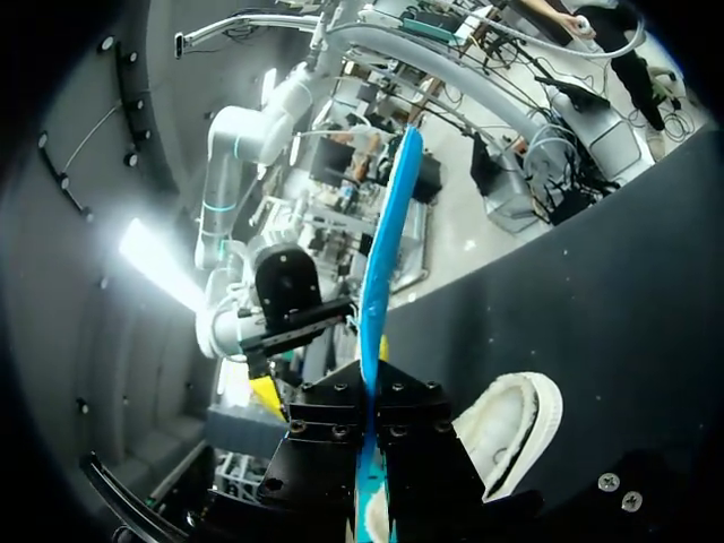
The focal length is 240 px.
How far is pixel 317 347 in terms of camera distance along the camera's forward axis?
1.624 meters

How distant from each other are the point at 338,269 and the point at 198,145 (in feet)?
9.773

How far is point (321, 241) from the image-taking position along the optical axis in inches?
153.78

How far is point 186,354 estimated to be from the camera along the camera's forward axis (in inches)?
137.64

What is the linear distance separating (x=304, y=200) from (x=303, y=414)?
203.5 centimetres

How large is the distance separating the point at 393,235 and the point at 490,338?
234mm

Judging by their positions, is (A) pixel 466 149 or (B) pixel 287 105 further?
(A) pixel 466 149

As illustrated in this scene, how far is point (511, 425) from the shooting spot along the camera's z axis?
174 millimetres

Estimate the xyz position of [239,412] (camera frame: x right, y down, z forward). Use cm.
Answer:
(-105.8, 107.8, 151.1)

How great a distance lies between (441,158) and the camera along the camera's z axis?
2254mm

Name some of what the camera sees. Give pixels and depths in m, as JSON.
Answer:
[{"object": "insole", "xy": [386, 260], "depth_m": 0.099}]

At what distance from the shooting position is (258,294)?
0.755 ft

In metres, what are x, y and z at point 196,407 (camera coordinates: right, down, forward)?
(-3.647, 2.698, 3.493)

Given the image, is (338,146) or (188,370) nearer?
(338,146)

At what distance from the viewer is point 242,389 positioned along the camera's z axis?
4208mm

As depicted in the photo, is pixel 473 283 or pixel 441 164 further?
pixel 441 164

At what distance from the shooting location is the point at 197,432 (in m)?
3.275

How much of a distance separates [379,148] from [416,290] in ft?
5.162
